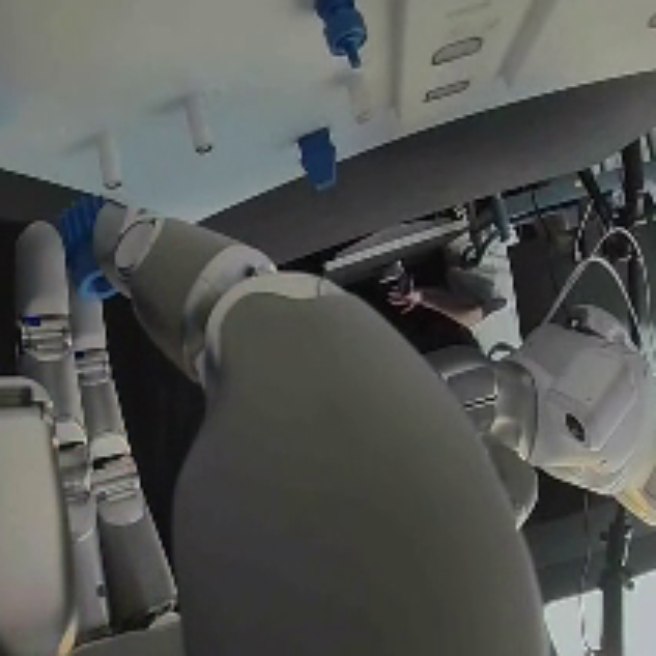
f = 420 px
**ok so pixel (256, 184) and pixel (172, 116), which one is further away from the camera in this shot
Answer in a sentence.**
Looking at pixel (256, 184) and pixel (172, 116), the one further back is pixel (256, 184).

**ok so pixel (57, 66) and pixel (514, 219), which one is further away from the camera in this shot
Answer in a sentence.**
Looking at pixel (57, 66) and pixel (514, 219), the one further back is pixel (514, 219).

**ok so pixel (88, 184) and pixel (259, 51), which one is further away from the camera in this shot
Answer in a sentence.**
Looking at pixel (88, 184) and pixel (259, 51), the one further back is pixel (88, 184).

